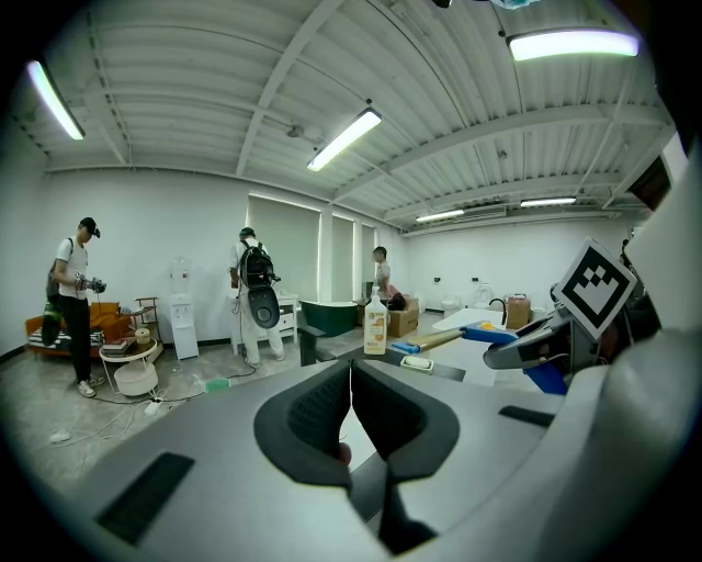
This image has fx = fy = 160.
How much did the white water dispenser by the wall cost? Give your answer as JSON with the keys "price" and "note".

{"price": null, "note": "The price can't be told from the photo."}

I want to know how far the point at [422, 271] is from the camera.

Around 17.3 feet

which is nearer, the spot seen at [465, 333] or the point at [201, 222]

The spot seen at [465, 333]

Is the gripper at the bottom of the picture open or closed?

The gripper looks closed, with the tips of its two black fingers together.

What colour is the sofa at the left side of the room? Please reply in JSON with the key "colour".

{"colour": "orange"}

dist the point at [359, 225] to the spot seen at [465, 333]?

Around 14.9 feet

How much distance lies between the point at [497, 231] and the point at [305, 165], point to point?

Around 16.4 feet

